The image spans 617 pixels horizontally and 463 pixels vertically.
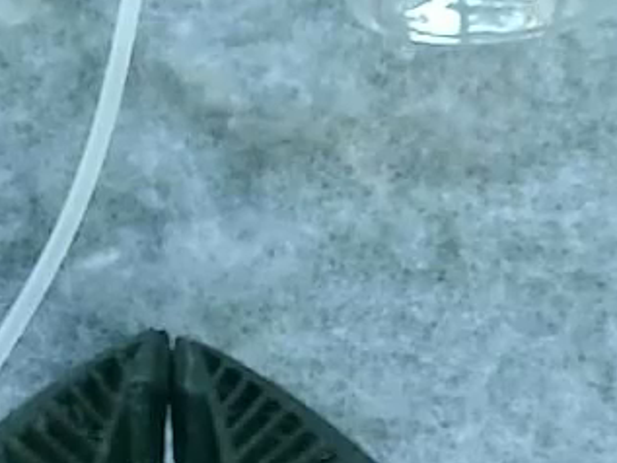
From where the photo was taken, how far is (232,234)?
0.448 feet

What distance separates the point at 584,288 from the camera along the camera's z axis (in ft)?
0.456

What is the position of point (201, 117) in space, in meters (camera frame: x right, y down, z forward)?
(-0.017, -0.018, 0.138)

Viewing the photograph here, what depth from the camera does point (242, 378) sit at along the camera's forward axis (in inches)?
4.59

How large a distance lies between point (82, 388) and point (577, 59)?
9.1 centimetres

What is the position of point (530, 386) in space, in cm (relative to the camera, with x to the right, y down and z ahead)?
(3.3, 2.3, 13.7)

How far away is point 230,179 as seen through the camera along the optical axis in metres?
0.137

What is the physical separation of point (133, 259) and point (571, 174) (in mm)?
70

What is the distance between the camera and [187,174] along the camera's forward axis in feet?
0.450

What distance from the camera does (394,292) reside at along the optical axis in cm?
13.7

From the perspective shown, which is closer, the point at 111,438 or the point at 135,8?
the point at 111,438

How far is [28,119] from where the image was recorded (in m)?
0.137

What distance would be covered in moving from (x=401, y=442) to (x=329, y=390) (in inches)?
0.52

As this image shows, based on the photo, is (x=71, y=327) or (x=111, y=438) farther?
(x=71, y=327)

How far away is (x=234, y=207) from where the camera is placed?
0.450 feet

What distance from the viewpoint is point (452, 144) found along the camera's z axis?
0.140 meters

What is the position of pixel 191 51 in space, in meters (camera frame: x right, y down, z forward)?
(-0.019, -0.029, 0.139)

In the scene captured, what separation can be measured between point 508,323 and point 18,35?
3.54 inches
